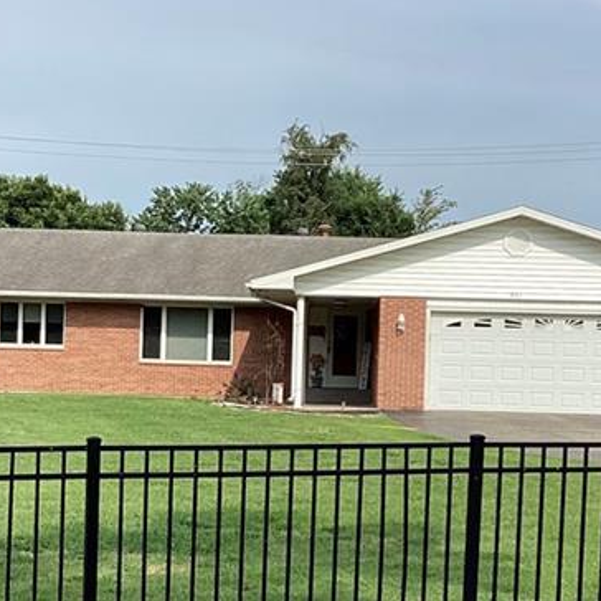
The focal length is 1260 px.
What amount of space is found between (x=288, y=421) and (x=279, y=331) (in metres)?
8.91

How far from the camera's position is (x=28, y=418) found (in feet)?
64.3

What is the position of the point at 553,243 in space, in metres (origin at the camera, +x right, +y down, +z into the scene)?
(5.52, -1.21, 27.97)

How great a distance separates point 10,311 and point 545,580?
23.4 metres

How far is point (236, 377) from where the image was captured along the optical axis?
3042 cm

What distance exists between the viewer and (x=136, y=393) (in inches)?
1198

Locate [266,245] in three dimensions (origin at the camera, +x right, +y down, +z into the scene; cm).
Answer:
(-93, -149, 3465)

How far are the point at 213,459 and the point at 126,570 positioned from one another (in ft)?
17.6

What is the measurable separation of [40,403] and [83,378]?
7699mm

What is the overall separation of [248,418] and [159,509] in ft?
33.8

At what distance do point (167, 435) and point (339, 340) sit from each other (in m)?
14.0

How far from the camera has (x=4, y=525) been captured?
10546 mm

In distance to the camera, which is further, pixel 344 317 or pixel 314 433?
pixel 344 317

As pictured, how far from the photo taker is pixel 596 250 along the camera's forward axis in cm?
2793

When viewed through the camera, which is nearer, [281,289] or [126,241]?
[281,289]

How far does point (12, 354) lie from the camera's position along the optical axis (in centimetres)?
3052

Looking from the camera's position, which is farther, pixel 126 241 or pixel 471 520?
pixel 126 241

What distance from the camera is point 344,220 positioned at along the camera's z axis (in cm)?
6532

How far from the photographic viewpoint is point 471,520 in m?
6.39

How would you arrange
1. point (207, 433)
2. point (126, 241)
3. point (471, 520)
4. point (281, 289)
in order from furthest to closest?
point (126, 241), point (281, 289), point (207, 433), point (471, 520)

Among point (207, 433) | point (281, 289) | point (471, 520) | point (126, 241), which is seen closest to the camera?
point (471, 520)

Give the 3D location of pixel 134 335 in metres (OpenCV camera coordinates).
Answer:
(-4.06, 0.87, 30.70)

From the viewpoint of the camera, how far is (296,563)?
9.37 meters
